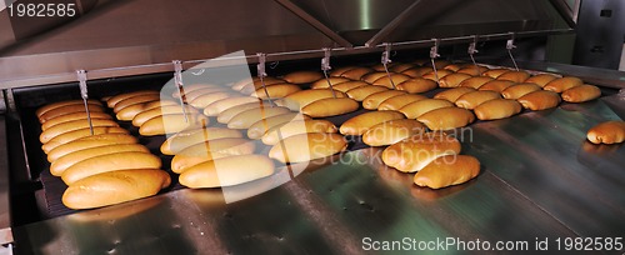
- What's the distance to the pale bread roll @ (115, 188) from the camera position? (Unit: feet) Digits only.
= 4.1
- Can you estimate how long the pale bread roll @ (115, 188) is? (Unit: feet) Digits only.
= 0.8
